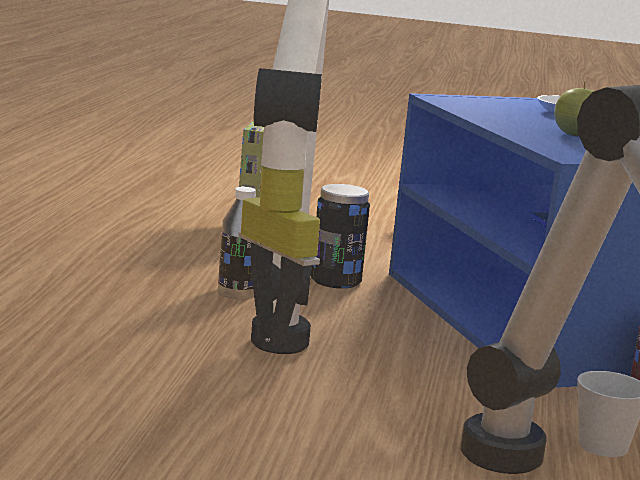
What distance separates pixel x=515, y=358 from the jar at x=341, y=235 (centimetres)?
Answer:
~61 centimeters.
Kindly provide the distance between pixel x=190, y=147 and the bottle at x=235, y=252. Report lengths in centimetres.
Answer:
~104 centimeters.
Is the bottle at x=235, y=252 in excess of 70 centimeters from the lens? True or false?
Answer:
True.
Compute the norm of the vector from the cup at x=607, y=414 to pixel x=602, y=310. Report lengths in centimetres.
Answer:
~23 centimeters.
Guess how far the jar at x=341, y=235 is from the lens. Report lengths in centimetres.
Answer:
~188 centimeters.
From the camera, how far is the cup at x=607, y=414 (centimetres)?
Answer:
~139 centimeters.
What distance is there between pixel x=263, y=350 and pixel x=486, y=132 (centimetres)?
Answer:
~43 centimeters.
